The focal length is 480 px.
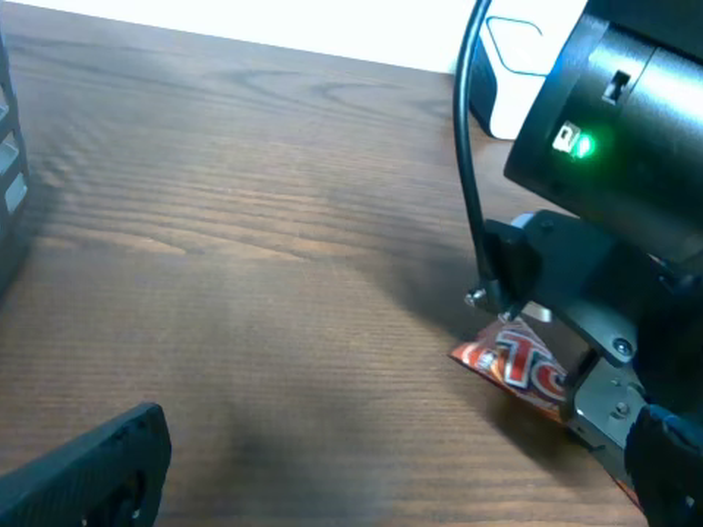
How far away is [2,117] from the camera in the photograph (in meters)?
0.228

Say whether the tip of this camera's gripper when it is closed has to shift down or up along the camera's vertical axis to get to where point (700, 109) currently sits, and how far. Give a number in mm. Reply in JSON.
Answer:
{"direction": "up", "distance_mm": 69}

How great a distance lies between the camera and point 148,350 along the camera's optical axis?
0.261 m

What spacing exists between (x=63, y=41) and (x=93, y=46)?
2.6cm

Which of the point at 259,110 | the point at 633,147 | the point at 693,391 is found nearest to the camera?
the point at 633,147

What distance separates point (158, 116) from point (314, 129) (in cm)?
13.1

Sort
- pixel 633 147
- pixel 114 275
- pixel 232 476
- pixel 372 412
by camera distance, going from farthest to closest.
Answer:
1. pixel 114 275
2. pixel 372 412
3. pixel 232 476
4. pixel 633 147

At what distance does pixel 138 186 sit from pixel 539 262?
285 mm

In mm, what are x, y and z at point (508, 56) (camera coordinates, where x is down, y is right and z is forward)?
(-210, 160, 468)

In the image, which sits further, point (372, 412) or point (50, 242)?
point (50, 242)

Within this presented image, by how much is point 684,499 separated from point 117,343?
0.850 ft

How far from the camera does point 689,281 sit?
14.9cm

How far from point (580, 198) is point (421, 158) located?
32.7cm

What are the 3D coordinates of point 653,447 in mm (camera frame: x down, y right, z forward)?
(32, 53, 78)

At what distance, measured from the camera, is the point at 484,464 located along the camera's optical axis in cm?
23.9

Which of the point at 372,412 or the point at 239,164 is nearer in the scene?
the point at 372,412

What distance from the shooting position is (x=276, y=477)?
22.2 cm

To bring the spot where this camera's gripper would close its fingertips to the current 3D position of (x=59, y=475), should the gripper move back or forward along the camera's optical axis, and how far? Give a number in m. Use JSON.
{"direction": "back", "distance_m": 0.022}

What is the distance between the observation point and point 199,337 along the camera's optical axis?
0.271 m

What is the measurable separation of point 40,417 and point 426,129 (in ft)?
1.289

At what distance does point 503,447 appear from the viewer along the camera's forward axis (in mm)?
248

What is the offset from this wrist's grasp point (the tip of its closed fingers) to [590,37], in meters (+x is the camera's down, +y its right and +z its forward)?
(-0.087, 0.048, 0.011)

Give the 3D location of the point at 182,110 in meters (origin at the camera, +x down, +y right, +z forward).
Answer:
(-0.134, -0.147, 0.432)

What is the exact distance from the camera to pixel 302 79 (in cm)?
51.2

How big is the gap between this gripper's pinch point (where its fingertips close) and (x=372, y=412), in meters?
0.164

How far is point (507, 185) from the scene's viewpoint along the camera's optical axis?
43.1cm

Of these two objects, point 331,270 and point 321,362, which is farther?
point 331,270
